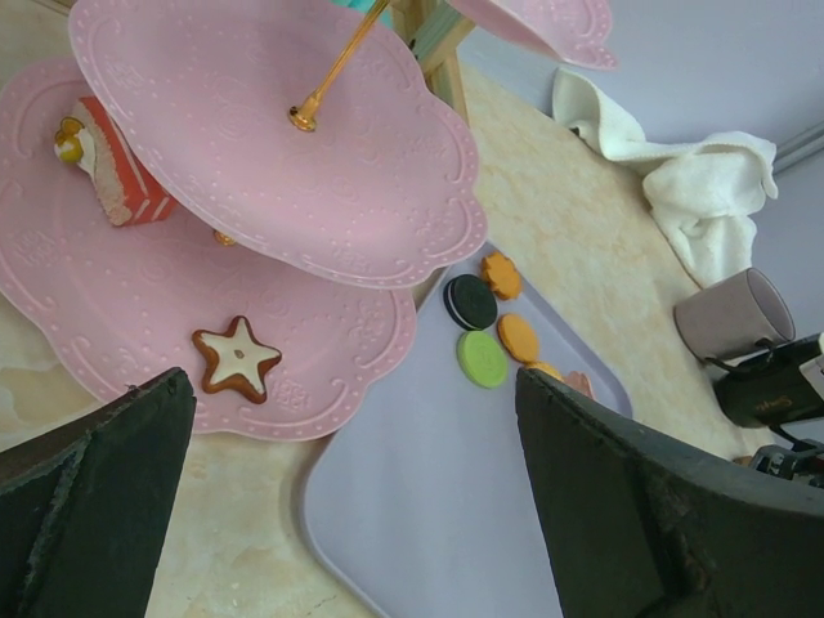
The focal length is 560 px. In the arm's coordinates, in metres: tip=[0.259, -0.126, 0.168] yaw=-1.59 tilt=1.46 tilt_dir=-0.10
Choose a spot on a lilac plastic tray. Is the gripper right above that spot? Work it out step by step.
Lilac plastic tray: at (421, 527)
Where the gripper would land: (176, 497)
Gap right in the picture ≈ 0.147 m
Gap up in the picture ≈ 0.002 m
Picture right, in the arm's axes = (cos(yaw), sin(yaw)) = (cos(-1.59), sin(-1.59)) = (-0.019, -1.000)
Picture up, in the arm's axes = (-sin(yaw), cos(yaw)) = (1.000, -0.019)
Move = gap right × picture right + gap up × picture up = 0.147 × (-0.019, -1.000) + 0.002 × (1.000, -0.019) = (-0.001, -0.147) m
Target = tip + move = (0.259, -0.126) + (-0.001, -0.147) = (0.258, -0.273) m
Distance to move = √((-0.001)² + (-0.147)²) = 0.147 m
Lined up (within 0.02 m)? 0.147 ≥ 0.02, so no
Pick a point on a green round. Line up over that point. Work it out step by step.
Green round: at (482, 357)
Where the gripper would land: (176, 497)
Gap right in the picture ≈ 0.206 m
Gap up in the picture ≈ 0.126 m
Picture right, in the arm's axes = (cos(yaw), sin(yaw)) = (cos(-1.59), sin(-1.59)) = (-0.019, -1.000)
Picture up, in the arm's axes = (-sin(yaw), cos(yaw)) = (1.000, -0.019)
Move = gap right × picture right + gap up × picture up = 0.206 × (-0.019, -1.000) + 0.126 × (1.000, -0.019) = (0.122, -0.208) m
Target = tip + move = (0.259, -0.126) + (0.122, -0.208) = (0.381, -0.334) m
Distance to move = √(0.122² + (-0.208)²) = 0.241 m
Lined up before the move (within 0.02 m)? 0.241 ≥ 0.02, so no
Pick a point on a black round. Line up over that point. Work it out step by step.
Black round: at (466, 292)
Where the gripper would land: (176, 497)
Gap right in the picture ≈ 0.193 m
Gap up in the picture ≈ 0.177 m
Picture right, in the arm's axes = (cos(yaw), sin(yaw)) = (cos(-1.59), sin(-1.59)) = (-0.019, -1.000)
Picture up, in the arm's axes = (-sin(yaw), cos(yaw)) = (1.000, -0.019)
Move = gap right × picture right + gap up × picture up = 0.193 × (-0.019, -1.000) + 0.177 × (1.000, -0.019) = (0.173, -0.196) m
Target = tip + move = (0.259, -0.126) + (0.173, -0.196) = (0.432, -0.322) m
Distance to move = √(0.173² + (-0.196)²) = 0.261 m
Lined up before the move (within 0.02 m)? 0.261 ≥ 0.02, so no
